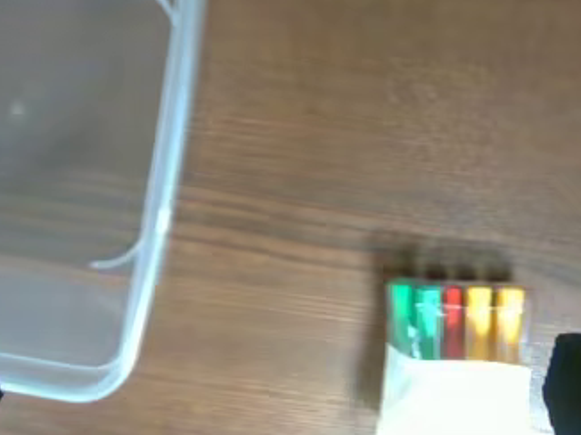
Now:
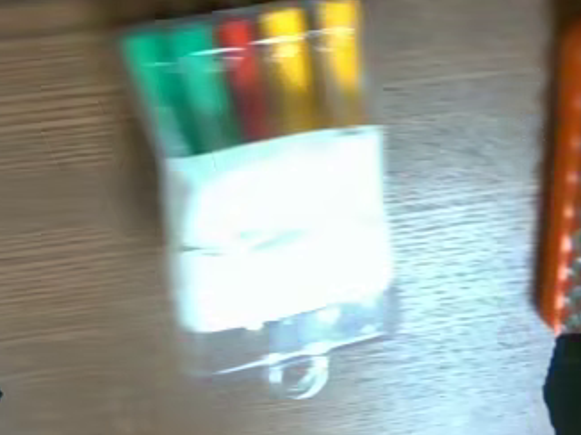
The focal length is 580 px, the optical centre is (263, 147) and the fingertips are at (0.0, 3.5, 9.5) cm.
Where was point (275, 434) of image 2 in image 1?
out of view
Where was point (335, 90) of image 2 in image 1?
[503, 341]
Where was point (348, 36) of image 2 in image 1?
[516, 311]
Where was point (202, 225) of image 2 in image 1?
[408, 402]
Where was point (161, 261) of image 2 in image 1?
[368, 420]
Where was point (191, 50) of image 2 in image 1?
[428, 299]
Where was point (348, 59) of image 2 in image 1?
[514, 324]
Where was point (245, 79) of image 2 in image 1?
[452, 322]
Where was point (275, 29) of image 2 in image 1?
[474, 298]
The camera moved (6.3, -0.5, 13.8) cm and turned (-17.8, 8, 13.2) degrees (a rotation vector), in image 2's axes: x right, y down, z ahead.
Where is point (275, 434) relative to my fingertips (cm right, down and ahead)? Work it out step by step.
In image 1: out of view, so can't triangulate
Estimated depth ≈ 22.7 cm
Right of the camera = (x - centre x) × depth / focal length = (275 - 263) × 22.7 / 580 = 0.5 cm
Down from the camera = (y - centre y) × depth / focal length = (434 - 147) × 22.7 / 580 = 11.2 cm
From the fingertips = (right, down, depth) - fingertips = (0.5, 11.2, 22.7) - (0.0, 3.5, 9.5) = (0.5, 7.7, 13.2) cm
Is that point where the fingertips would close? no
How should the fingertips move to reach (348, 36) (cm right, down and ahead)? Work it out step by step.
In image 1: (516, 311)
Lens distortion: small
With the camera's turn undone = (516, 311) rotated by (17.8, -8, -13.2) degrees = (428, 76)
Parallax in x = 428 - 348 = 80 px
Pixels from centre = 428 - 263 = 165 px
Depth = (focal length × move right - pixels from centre × move ahead) / parallax = (580 × 6.3 - 165 × 13.8) / 80 = (3654 - 2277) / 80 = 1377 / 80 = 17.2 cm
Right of the camera = (x - centre x) × depth / focal length = (348 - 263) × 17.2 / 580 = 2.5 cm
Down from the camera = (y - centre y) × depth / focal length = (36 - 147) × 17.2 / 580 = -3.3 cm
From the fingertips = (right, down, depth) - fingertips = (2.5, -3.3, 17.2) - (0.0, 3.5, 9.5) = (2.5, -6.8, 7.7) cm
Is that point where the fingertips would close? no
